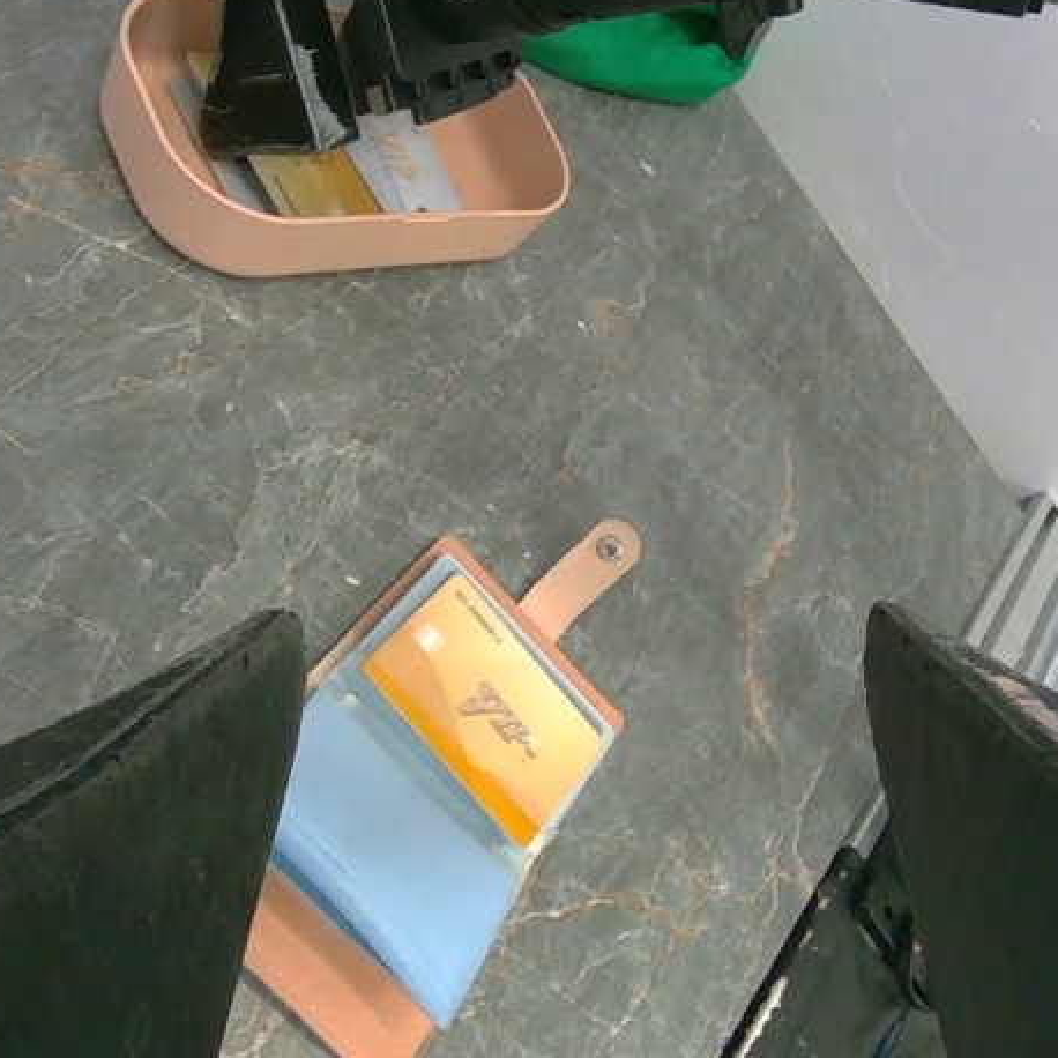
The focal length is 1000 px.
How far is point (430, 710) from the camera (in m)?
0.338
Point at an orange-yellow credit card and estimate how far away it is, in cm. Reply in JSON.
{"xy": [458, 675], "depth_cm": 34.8}
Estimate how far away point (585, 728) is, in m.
0.372
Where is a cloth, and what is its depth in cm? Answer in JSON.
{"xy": [647, 54], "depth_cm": 57.7}
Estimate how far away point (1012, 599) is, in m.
0.641
